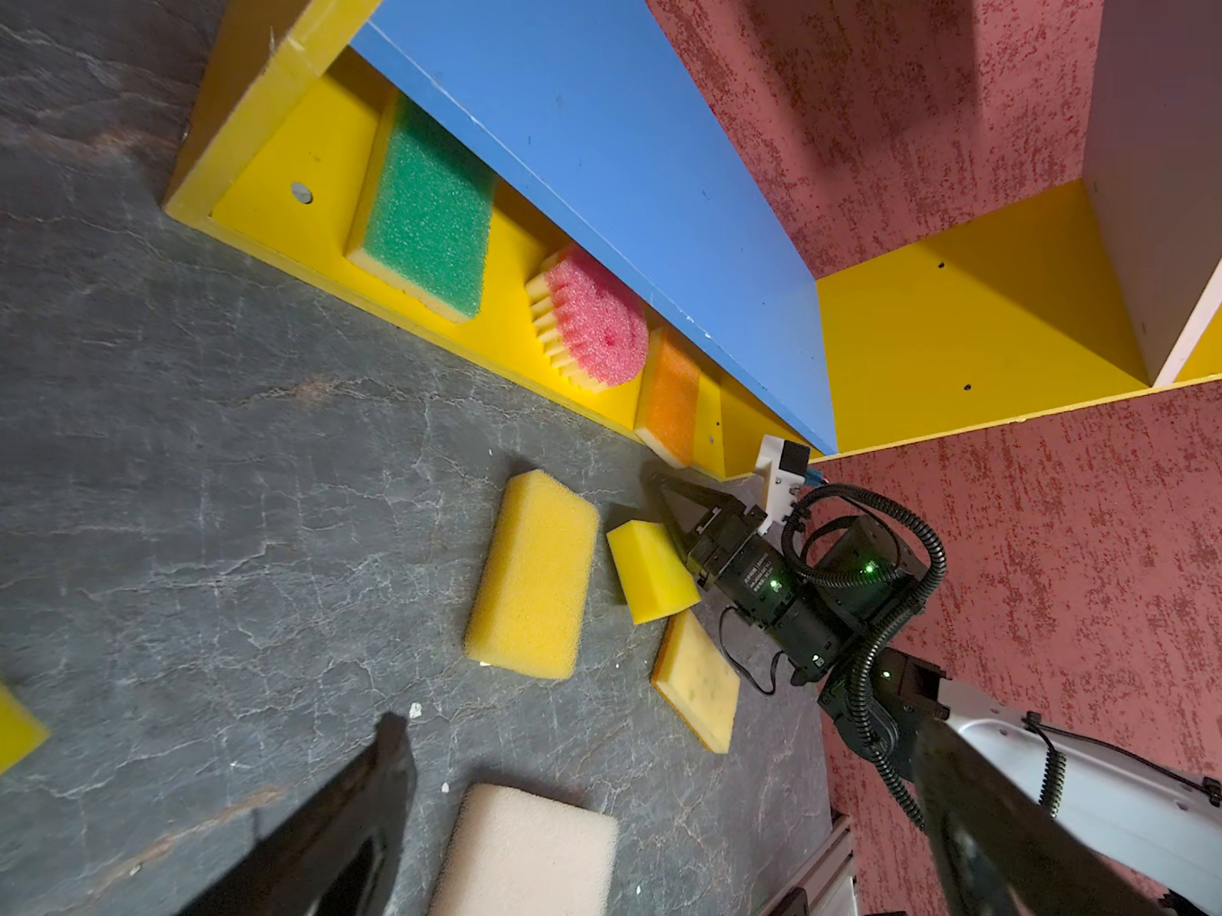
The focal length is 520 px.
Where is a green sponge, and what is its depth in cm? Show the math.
Position in the image: (422, 219)
Edge pixels: (362, 189), (490, 223)
Span in pixels = √((490 − 362)² + (223 − 189)²) = 132 px
True span ≈ 7.3 cm
Distance = focal length × true span ÷ span in pixels = 520 × 7.3 ÷ 132 = 28.8 cm
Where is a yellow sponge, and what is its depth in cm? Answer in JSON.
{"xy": [525, 627], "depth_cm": 30.9}
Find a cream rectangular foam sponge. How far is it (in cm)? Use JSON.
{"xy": [529, 861], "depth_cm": 28.2}
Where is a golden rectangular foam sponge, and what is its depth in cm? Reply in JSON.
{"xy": [657, 583], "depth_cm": 40.8}
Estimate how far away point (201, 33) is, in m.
0.247
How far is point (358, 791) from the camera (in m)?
0.078
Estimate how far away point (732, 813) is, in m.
0.508
